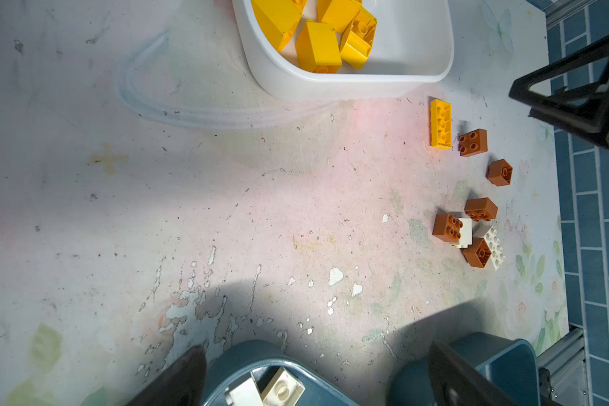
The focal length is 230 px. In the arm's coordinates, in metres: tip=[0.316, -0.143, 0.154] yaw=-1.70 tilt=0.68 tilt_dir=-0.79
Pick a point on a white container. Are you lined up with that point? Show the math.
White container: at (411, 57)
Where the gripper would land if lowered vertically: (247, 285)
Offset right in the image ≈ 0.207 m
Offset up in the image ≈ 0.270 m
Image right, in the arm's axes = (cos(yaw), sin(yaw)) = (cos(-1.70), sin(-1.70)) = (-0.129, -0.992)
Image up, in the arm's axes = (-sin(yaw), cos(yaw)) = (0.992, -0.129)
Move = offset right × image right + offset up × image up = 0.207 × (-0.129, -0.992) + 0.270 × (0.992, -0.129) = (0.241, -0.240) m
Goal = tip + move = (0.316, -0.143) + (0.241, -0.240) = (0.557, -0.383) m
Length of the move = √(0.241² + (-0.240)²) = 0.340 m
Lined up (within 0.02 m)? 0.340 ≥ 0.02, so no
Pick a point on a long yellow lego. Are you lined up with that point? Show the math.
Long yellow lego: at (441, 107)
Where the gripper would land if lowered vertically: (247, 285)
Offset right in the image ≈ 0.276 m
Offset up in the image ≈ 0.224 m
Image right, in the arm's axes = (cos(yaw), sin(yaw)) = (cos(-1.70), sin(-1.70)) = (-0.129, -0.992)
Image up, in the arm's axes = (-sin(yaw), cos(yaw)) = (0.992, -0.129)
Move = offset right × image right + offset up × image up = 0.276 × (-0.129, -0.992) + 0.224 × (0.992, -0.129) = (0.187, -0.303) m
Goal = tip + move = (0.316, -0.143) + (0.187, -0.303) = (0.503, -0.446) m
Length of the move = √(0.187² + (-0.303)²) = 0.356 m
Lined up (within 0.02 m)? 0.356 ≥ 0.02, so no
